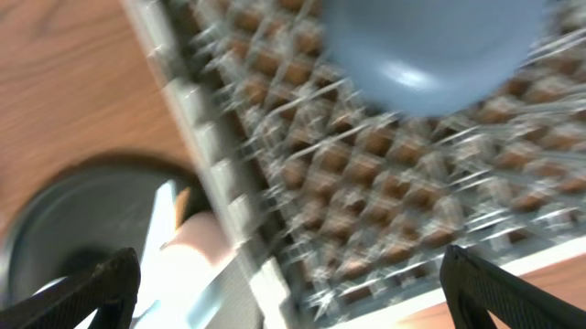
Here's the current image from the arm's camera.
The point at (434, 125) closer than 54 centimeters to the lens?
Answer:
Yes.
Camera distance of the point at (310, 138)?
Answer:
34.6 centimeters.
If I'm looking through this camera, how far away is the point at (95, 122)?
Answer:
37.5 centimeters.
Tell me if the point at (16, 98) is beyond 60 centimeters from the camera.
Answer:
No.
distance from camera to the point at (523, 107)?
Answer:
31.6 centimeters.
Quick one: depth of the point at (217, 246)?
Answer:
32.3 centimeters.
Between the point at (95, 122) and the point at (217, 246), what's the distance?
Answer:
22.6 centimeters.
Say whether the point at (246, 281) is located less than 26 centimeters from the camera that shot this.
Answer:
No.
